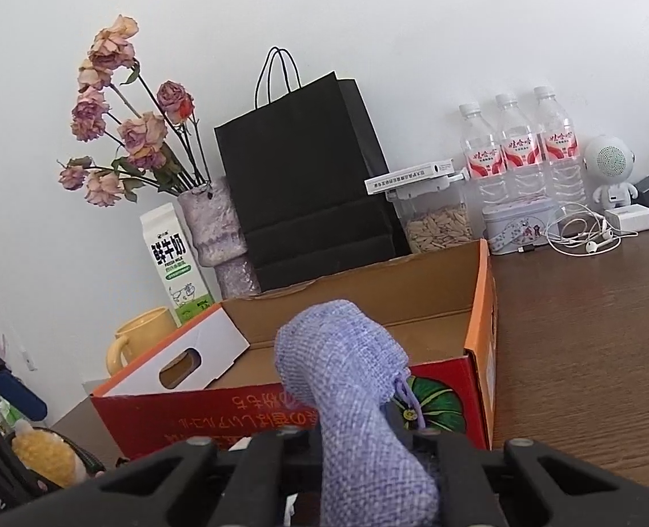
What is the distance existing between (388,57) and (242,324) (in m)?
0.499

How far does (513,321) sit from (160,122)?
61.8 cm

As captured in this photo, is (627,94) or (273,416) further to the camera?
(627,94)

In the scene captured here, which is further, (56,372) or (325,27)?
(56,372)

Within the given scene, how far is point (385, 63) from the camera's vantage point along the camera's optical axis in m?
0.671

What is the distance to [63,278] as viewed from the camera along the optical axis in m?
1.169

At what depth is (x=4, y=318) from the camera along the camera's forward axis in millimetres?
1445

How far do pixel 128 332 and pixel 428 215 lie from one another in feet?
1.523

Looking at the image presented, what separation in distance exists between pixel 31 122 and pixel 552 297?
142.8cm

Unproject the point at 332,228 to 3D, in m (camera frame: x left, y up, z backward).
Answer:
(-0.013, 0.055, -0.673)

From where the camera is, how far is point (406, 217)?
632mm

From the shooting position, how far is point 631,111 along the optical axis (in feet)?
1.753

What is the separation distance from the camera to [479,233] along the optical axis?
2.067 feet

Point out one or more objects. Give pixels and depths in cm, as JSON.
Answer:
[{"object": "single cardboard box", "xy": [479, 334], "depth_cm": 20.7}]

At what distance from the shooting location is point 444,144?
677mm

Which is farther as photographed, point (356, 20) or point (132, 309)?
point (132, 309)

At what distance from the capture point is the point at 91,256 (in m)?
1.079

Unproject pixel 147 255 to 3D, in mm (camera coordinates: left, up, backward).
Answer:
(438, 28, -992)
